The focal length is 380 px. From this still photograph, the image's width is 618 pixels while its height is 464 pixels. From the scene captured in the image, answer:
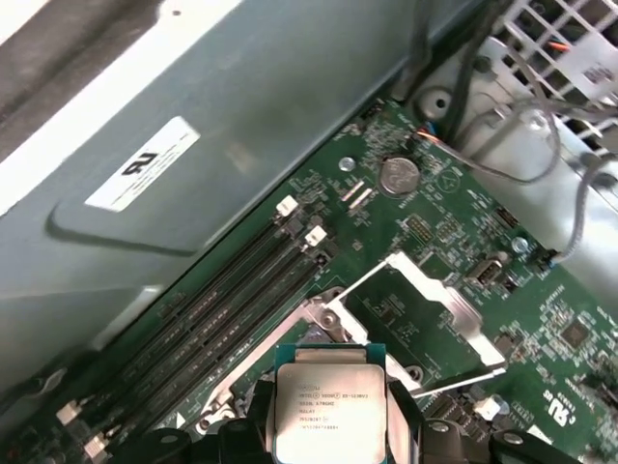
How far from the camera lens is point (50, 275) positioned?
0.104 m

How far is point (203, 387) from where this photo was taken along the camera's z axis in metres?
0.195

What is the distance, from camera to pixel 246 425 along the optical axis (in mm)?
105

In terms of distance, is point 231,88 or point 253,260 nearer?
point 231,88

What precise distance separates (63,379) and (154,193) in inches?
5.36

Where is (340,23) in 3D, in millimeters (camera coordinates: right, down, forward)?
(9, -64, 115)

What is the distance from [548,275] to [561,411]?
0.069m

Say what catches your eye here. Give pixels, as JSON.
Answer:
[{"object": "cpu cover", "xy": [463, 309]}]

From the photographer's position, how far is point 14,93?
0.054m

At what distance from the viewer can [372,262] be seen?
0.201 meters

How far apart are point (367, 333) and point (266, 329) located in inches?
2.05

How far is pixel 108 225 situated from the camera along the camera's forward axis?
0.105m

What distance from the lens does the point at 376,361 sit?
15.3 centimetres

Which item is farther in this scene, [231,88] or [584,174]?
[584,174]

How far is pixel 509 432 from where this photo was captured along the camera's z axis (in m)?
0.102

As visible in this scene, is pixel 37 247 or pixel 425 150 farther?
pixel 425 150

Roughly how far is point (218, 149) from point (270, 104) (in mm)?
22

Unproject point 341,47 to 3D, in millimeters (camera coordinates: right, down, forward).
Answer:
(11, -65, 130)
